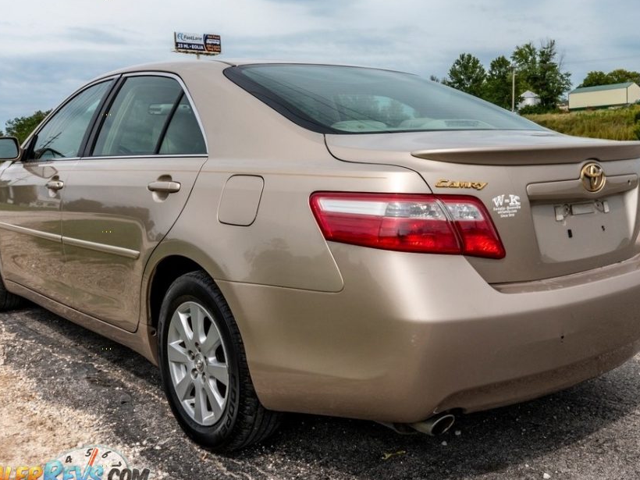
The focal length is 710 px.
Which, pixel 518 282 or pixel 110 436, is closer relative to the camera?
pixel 518 282

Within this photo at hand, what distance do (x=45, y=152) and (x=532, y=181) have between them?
328 cm

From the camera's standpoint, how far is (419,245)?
2.19m

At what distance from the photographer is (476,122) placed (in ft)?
10.1

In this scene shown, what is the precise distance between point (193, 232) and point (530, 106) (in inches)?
3064

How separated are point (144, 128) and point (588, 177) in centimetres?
210

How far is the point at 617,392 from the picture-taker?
342 centimetres

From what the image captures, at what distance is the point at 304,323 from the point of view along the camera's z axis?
2372 millimetres

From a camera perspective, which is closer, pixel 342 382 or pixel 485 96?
pixel 342 382

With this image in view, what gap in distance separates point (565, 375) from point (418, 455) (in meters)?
0.72

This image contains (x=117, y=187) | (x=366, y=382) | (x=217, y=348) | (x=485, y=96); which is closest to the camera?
(x=366, y=382)

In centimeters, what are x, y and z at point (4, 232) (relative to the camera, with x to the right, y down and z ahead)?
(-214, -5, 480)

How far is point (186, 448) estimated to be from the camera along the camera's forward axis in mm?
2942

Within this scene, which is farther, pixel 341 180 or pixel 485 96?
pixel 485 96

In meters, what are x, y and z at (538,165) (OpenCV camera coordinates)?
(0.74, -0.25, 2.40)

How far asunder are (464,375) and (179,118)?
1789 millimetres

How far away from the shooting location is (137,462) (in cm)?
282

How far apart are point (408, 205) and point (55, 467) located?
1.77 m

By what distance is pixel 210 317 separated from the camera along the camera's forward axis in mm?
2747

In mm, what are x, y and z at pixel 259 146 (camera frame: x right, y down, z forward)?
(-233, -361, 2720)

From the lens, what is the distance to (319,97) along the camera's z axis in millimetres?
2981

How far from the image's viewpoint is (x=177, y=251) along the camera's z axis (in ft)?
9.31

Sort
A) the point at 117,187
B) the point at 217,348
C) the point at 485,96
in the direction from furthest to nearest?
1. the point at 485,96
2. the point at 117,187
3. the point at 217,348
